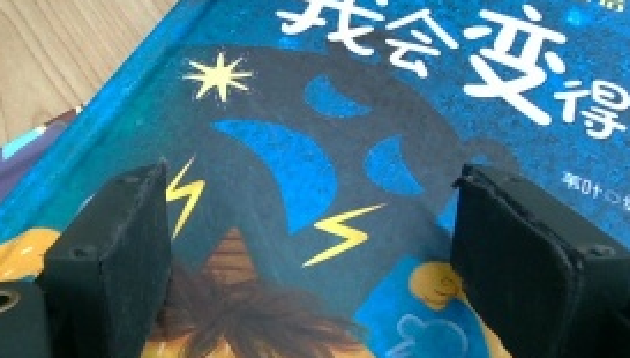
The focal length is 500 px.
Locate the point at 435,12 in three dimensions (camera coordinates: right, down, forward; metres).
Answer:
(0.034, -0.048, 0.147)

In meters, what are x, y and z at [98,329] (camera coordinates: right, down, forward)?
(-0.028, 0.019, 0.062)

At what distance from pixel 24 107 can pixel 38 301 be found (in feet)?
0.400

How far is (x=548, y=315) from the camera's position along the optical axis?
7.0cm

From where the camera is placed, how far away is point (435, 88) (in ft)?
0.435

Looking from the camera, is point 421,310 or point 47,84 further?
point 47,84

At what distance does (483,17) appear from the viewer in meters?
0.147

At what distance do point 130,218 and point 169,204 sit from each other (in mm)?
41

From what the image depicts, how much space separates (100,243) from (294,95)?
7.5 cm

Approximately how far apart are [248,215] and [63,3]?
130mm

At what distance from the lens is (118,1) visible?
7.20 inches

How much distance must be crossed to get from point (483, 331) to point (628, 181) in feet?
0.175

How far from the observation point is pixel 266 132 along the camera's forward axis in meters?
0.122

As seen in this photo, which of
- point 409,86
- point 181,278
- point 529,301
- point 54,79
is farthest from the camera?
point 54,79

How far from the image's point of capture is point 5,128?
0.151 meters

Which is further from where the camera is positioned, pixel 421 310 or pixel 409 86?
pixel 409 86

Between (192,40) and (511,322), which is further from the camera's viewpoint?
(192,40)

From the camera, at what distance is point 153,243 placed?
0.265 ft

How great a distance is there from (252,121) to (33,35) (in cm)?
10.6

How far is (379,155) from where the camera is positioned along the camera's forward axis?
0.398ft

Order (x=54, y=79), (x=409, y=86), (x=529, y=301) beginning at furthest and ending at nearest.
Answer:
(x=54, y=79), (x=409, y=86), (x=529, y=301)

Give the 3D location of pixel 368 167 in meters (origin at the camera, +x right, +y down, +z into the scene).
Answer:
(0.012, -0.003, 0.119)

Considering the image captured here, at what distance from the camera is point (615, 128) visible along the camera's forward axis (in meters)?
0.130
